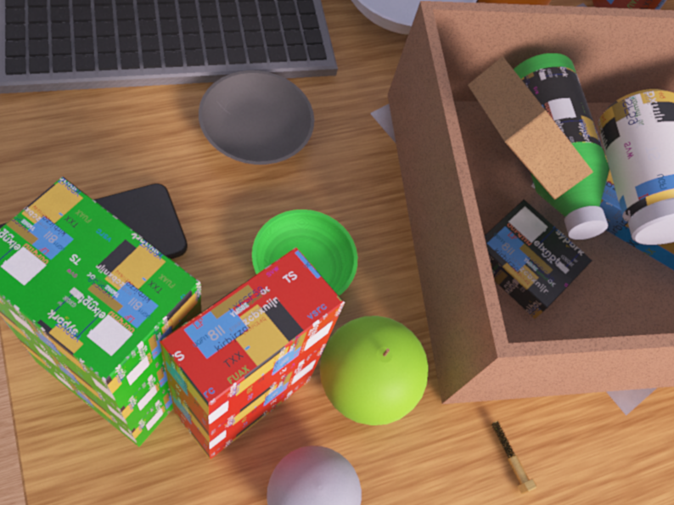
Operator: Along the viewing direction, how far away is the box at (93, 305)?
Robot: 35.4 centimetres.
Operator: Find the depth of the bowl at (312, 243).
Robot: 58.0 centimetres.
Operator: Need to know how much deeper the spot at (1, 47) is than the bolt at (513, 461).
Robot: 8.4 centimetres.
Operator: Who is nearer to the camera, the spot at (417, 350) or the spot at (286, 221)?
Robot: The spot at (417, 350).
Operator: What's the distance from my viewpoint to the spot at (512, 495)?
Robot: 51.9 centimetres.
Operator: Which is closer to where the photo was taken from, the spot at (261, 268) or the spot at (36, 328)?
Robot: The spot at (36, 328).
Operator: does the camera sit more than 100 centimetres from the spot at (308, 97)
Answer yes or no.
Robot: No.
